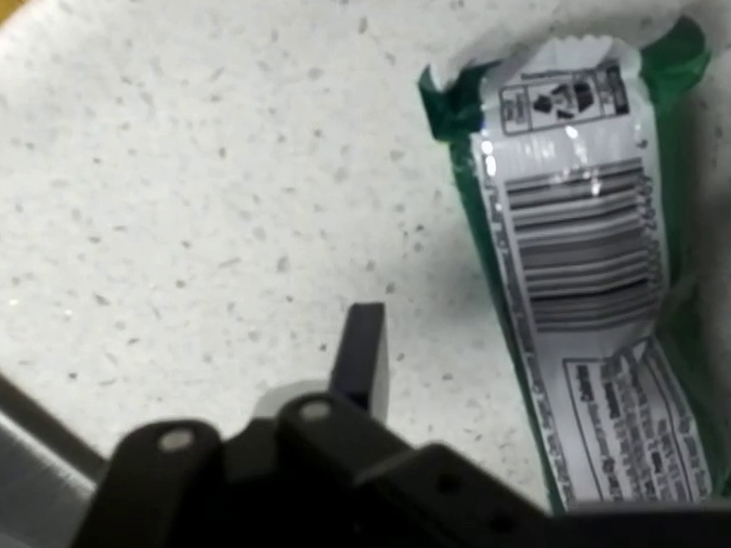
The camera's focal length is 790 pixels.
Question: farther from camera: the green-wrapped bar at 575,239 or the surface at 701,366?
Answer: surface at 701,366

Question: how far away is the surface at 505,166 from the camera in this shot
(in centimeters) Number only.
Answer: 14

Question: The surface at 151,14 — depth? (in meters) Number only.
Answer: 0.16

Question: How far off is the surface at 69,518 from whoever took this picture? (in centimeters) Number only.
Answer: 22

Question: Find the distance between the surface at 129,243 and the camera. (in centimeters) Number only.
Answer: 18

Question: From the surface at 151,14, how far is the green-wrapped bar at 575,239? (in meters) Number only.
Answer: 0.09

